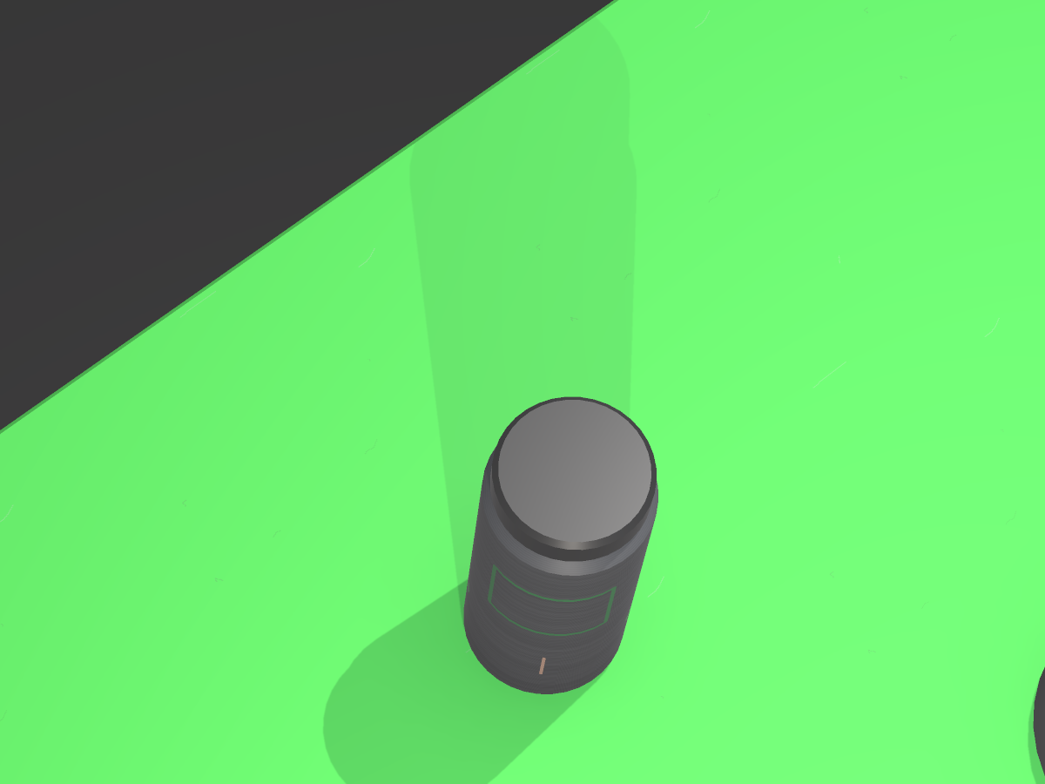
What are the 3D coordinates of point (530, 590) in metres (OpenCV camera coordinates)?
(0.003, 0.067, 1.187)

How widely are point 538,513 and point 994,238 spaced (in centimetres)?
30.3

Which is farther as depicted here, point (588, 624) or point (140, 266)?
point (140, 266)

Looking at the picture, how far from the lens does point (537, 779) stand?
1.275 metres

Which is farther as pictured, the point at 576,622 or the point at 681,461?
the point at 681,461

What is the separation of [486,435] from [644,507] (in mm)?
179

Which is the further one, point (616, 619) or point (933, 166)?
point (933, 166)

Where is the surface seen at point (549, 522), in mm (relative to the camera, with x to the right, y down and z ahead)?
(9, 43, 1153)

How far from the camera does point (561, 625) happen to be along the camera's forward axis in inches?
47.76

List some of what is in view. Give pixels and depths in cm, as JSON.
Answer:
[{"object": "jar", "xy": [559, 544], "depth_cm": 115.1}]

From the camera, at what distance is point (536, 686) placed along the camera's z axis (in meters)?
1.273

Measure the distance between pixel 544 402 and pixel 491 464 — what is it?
0.095ft

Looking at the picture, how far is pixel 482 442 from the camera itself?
1.326 m

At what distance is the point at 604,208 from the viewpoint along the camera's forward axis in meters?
1.369

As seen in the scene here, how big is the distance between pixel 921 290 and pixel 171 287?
107.4cm

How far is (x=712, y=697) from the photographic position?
4.238 ft

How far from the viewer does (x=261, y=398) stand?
132.7 centimetres

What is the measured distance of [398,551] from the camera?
130.6 centimetres
